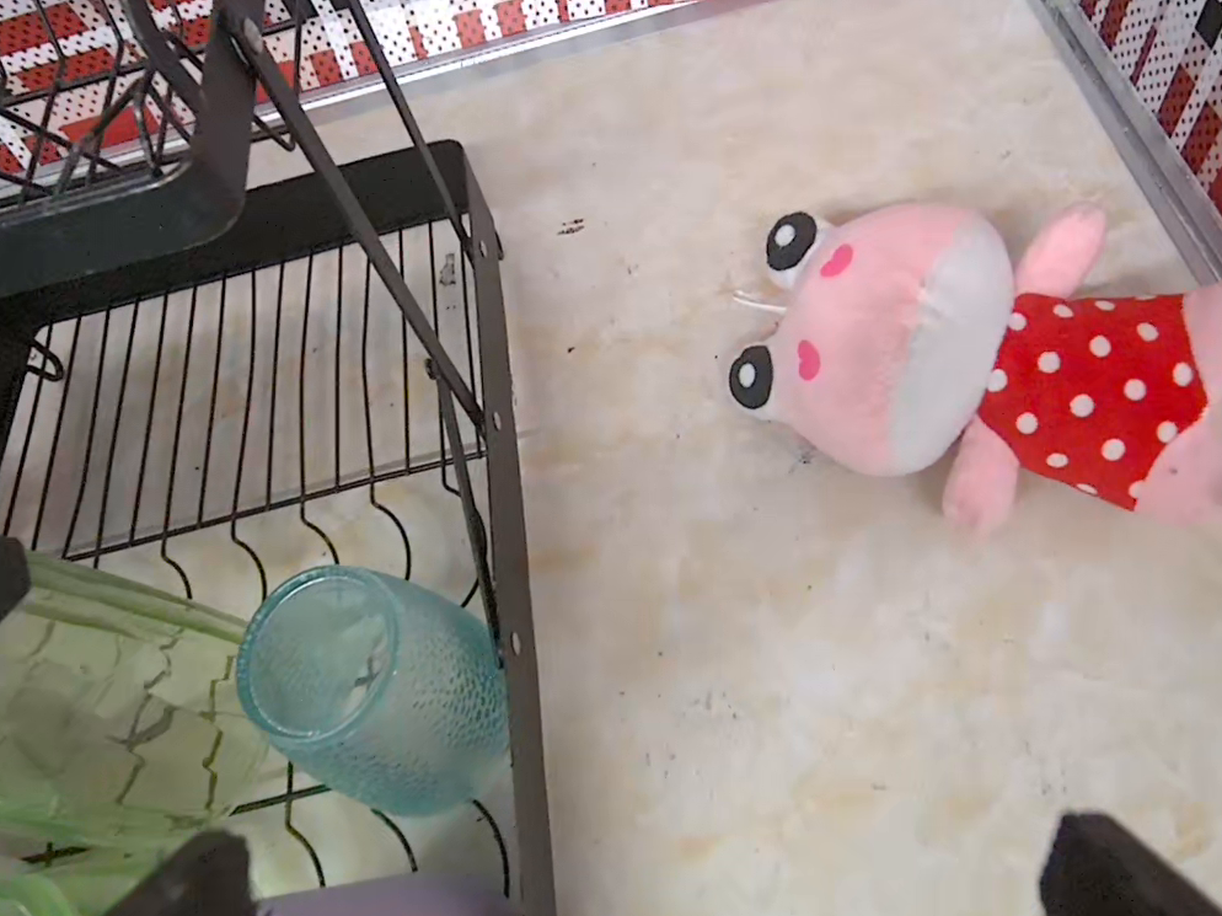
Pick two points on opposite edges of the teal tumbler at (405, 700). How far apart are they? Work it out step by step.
Real size ≈ 9.9 cm
Edge pixels: (247, 630), (505, 745)
Size in pixels = sqrt((505 - 247)^2 + (745 - 630)^2) = 282 px
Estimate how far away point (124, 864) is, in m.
0.311
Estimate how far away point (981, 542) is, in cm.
36.5
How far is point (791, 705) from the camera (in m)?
0.347
